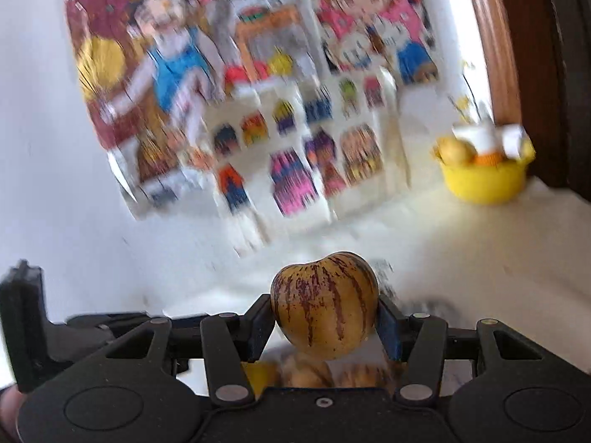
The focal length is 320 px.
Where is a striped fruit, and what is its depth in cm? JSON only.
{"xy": [324, 302], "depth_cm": 11.6}
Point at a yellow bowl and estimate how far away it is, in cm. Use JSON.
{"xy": [482, 181], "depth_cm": 50.0}
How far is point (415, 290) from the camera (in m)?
0.422
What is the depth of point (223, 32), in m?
0.405
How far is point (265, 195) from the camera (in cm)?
53.1
